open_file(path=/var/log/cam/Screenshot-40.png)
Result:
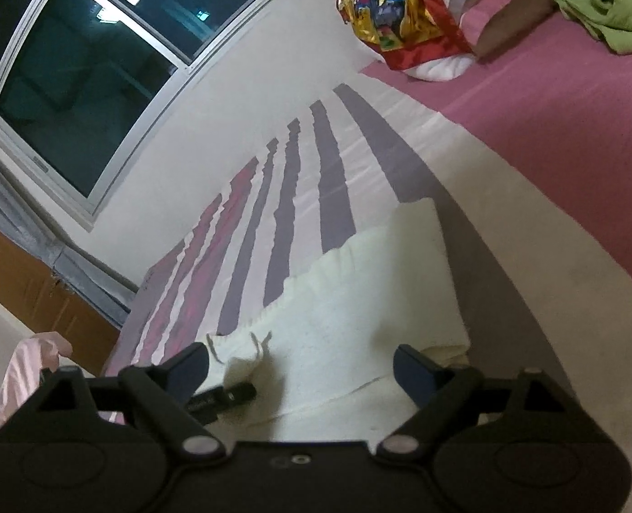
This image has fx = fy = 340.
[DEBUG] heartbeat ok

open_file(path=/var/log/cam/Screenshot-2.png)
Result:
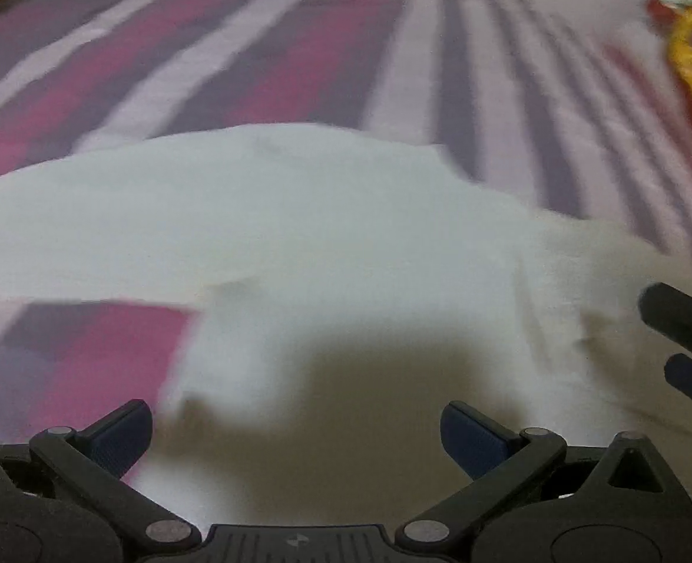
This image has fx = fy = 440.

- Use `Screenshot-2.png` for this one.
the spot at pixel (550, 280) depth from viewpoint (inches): 11.3
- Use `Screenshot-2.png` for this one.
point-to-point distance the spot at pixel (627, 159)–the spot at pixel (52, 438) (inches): 23.3
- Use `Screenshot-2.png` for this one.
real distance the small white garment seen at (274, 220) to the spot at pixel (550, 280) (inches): 7.6
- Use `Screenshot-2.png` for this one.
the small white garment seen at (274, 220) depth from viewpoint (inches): 10.4
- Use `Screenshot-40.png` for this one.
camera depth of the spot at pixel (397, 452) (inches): 2.1
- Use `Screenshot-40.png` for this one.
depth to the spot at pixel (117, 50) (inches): 39.8
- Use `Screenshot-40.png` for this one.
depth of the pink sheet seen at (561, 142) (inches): 8.7
